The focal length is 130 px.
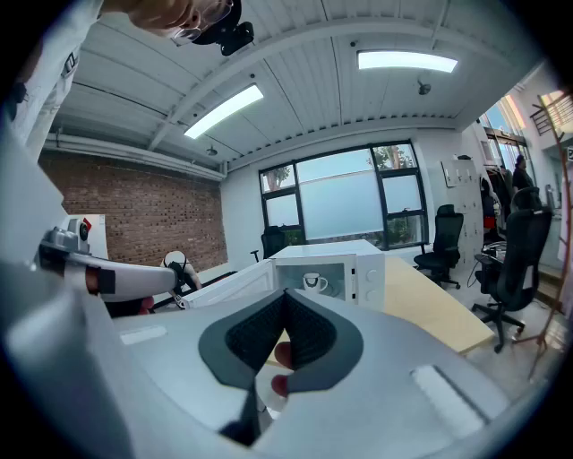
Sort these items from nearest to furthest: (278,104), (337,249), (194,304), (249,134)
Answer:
(194,304)
(337,249)
(278,104)
(249,134)

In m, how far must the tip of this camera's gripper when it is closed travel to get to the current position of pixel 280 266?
0.496

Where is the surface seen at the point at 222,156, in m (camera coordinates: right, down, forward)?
(-1.539, -1.666, 2.834)

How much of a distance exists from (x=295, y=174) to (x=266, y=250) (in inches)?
71.43

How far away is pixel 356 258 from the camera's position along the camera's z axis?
43.6 cm

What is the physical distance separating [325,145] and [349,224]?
1730mm

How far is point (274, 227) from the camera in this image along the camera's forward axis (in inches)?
109.52

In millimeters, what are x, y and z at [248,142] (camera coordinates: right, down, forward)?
(-818, -1763, 2540)

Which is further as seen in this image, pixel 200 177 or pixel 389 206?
pixel 200 177

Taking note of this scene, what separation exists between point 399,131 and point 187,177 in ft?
15.135

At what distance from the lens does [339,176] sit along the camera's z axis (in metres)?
2.635

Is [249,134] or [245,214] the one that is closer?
[249,134]

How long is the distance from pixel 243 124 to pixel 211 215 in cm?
223.6

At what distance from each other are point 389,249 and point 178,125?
4.393 metres

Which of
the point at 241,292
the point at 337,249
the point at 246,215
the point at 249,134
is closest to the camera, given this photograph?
the point at 241,292

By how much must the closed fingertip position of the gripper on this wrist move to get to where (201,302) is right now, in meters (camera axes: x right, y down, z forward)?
(-0.190, 0.123, 0.152)

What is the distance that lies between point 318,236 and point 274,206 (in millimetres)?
1257

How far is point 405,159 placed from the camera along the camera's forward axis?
6.803 ft

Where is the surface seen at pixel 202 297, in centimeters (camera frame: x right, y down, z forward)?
(-19.6, 16.4, 26.4)

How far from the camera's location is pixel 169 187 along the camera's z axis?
2186 mm

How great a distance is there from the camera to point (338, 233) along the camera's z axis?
2705mm

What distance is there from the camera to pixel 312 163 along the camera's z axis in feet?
9.328

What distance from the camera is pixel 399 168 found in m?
2.142

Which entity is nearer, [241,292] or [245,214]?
[241,292]

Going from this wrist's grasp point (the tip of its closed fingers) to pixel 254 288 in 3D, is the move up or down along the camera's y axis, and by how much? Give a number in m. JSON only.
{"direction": "down", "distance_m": 0.160}

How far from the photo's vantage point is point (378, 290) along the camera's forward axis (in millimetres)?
398

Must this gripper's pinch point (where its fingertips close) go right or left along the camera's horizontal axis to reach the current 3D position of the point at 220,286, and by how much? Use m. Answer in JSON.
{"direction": "left", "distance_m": 0.165}
